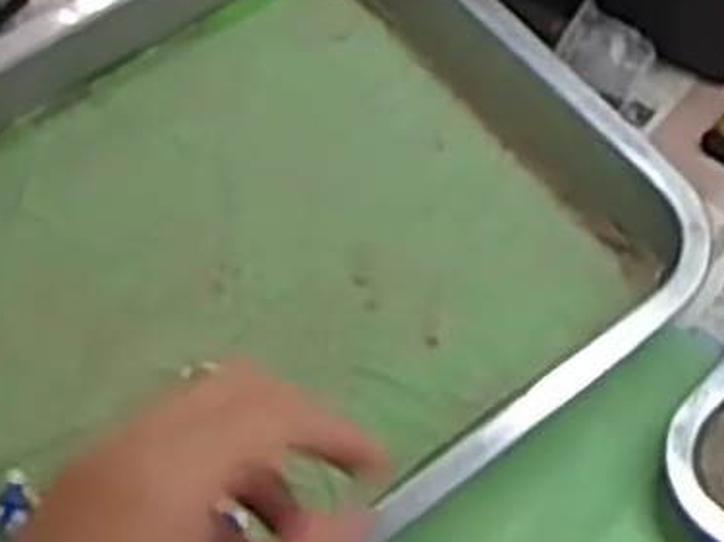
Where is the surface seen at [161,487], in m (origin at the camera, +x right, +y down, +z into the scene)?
(-0.051, 0.054, 0.374)

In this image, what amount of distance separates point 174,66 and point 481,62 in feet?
0.458

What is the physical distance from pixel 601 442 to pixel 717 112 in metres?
0.172

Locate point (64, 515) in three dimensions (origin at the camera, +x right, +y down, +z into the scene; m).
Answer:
(-0.076, 0.063, 0.382)

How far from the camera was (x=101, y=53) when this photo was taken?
2.085 ft

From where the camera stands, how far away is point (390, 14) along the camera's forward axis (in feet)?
2.122

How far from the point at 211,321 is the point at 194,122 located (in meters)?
0.099

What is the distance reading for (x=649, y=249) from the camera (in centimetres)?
58.2

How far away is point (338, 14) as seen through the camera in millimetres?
652

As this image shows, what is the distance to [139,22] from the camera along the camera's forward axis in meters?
0.636

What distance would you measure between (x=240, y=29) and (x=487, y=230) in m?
0.152

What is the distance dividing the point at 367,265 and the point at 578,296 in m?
0.088

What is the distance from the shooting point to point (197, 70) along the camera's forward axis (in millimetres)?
647

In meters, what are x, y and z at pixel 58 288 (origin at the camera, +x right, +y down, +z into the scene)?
(-0.125, 0.007, 0.604)

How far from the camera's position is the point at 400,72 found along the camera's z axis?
63.7 centimetres

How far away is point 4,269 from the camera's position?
1.998ft

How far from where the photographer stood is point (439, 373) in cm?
57.5

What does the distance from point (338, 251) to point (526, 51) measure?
11.5 cm
